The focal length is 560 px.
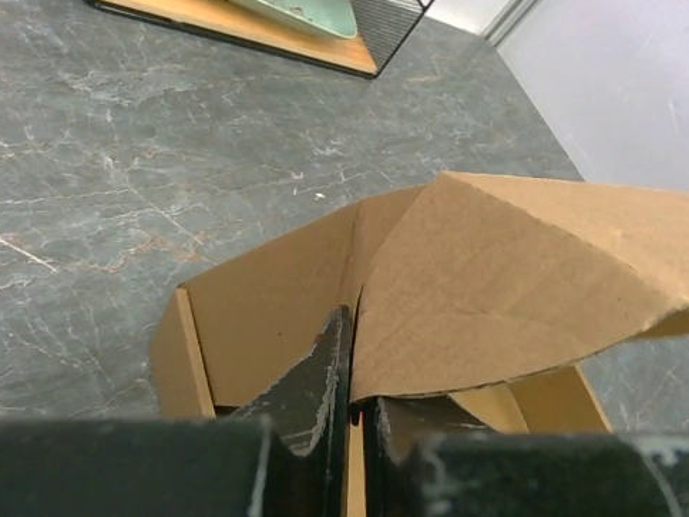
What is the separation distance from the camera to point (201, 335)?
0.24 m

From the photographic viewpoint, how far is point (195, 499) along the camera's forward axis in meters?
0.03

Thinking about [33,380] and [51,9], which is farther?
[51,9]

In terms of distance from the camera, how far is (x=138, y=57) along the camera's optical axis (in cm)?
42.7

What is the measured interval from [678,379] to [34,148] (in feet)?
2.15

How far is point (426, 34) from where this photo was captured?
30.29 inches

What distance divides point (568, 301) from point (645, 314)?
1.2 centimetres

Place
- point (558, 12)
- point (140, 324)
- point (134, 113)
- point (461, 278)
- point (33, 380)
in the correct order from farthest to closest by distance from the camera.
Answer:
point (558, 12) → point (134, 113) → point (140, 324) → point (33, 380) → point (461, 278)

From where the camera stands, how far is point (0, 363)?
262mm

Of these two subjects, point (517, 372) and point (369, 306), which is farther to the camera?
point (369, 306)

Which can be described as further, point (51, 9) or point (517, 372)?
point (51, 9)

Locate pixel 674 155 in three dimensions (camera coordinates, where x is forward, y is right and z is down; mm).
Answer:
(726, 442, -137)

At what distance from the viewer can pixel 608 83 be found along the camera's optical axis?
0.79m

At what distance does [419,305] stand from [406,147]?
0.48m

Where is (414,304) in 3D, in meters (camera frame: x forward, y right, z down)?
(0.107, 0.014, 0.009)

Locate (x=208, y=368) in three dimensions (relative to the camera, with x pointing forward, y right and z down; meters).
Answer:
(0.235, -0.057, 0.046)

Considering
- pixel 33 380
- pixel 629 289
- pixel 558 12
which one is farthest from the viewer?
pixel 558 12

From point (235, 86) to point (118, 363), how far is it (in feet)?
0.89

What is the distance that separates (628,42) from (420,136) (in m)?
0.40

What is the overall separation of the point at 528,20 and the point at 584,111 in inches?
7.46

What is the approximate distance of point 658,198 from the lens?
12.7cm

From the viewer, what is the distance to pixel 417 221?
4.65 inches

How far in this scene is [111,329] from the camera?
0.30 meters
